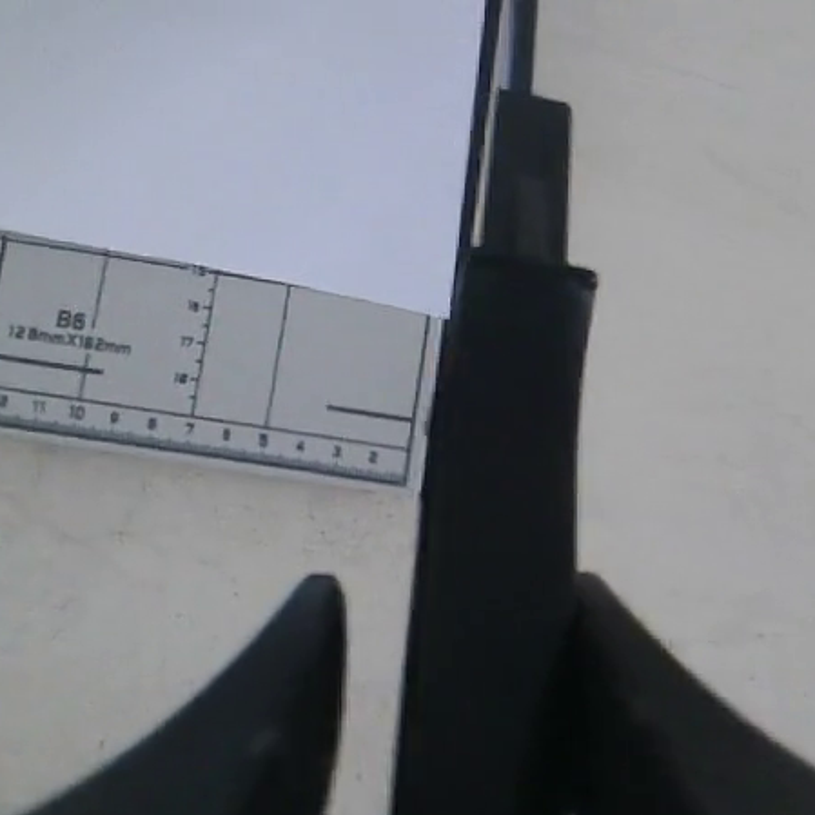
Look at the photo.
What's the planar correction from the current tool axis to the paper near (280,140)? left: 5 cm; up: 5 cm
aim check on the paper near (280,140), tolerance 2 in no
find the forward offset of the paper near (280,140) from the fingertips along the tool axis 16 cm
